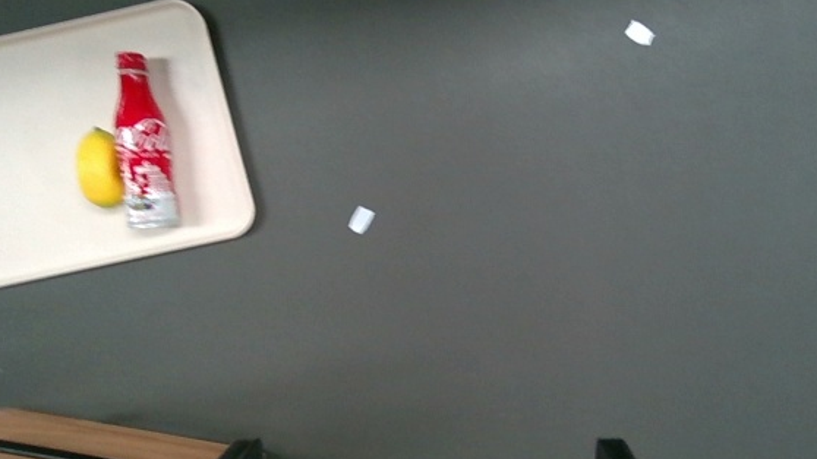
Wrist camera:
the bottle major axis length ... 18.7 centimetres
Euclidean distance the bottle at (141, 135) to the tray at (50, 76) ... 14.8 centimetres
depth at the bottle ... 58.3 centimetres
